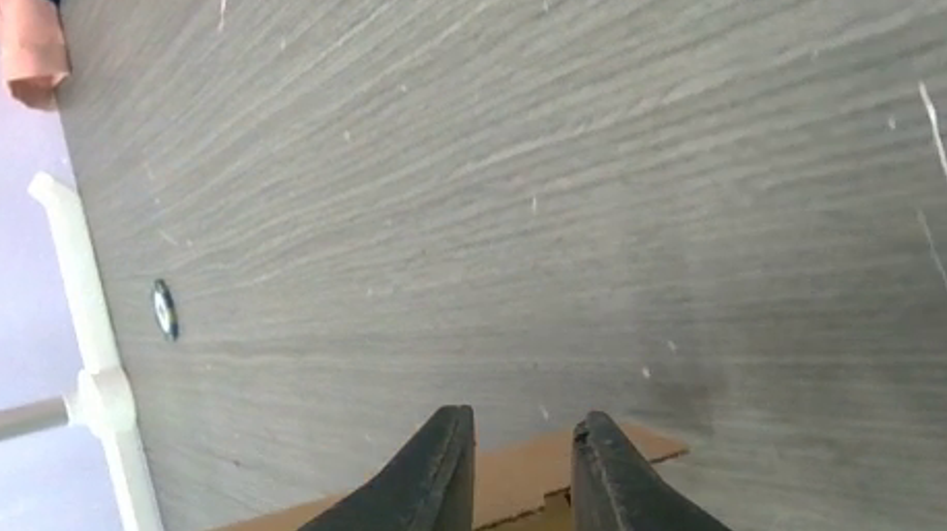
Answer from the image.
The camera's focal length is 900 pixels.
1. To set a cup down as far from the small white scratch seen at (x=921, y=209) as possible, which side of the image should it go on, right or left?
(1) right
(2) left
(2)
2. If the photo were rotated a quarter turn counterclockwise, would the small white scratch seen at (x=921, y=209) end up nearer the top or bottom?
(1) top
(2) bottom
(1)
